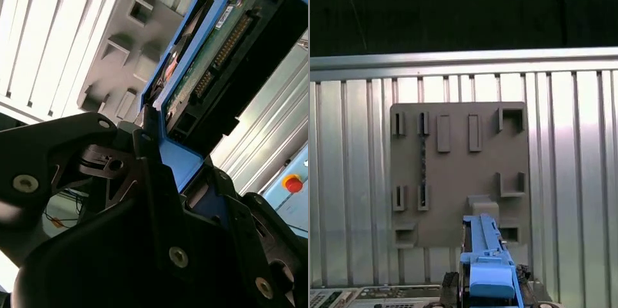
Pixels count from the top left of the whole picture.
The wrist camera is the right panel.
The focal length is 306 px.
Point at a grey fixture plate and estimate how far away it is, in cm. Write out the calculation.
Pixel: (451, 178)
Endpoints: (458, 102), (460, 243)
Apparent span = sqrt((460 - 458)^2 + (243 - 102)^2) = 141 px
Actual span ≈ 21.2 cm
Distance = focal length * actual span / apparent span = 306 * 21.2 / 141 = 46.0 cm
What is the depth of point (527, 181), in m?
0.458
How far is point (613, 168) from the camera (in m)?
0.469
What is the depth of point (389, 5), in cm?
128.1
